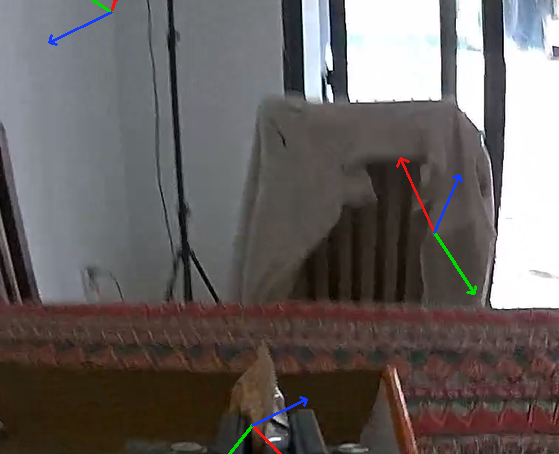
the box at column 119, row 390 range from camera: 36 cm
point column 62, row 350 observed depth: 53 cm
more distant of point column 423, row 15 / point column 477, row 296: point column 423, row 15
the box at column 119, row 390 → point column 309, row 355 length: 20 cm
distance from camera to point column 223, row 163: 185 cm
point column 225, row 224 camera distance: 188 cm
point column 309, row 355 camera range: 51 cm
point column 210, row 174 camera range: 185 cm
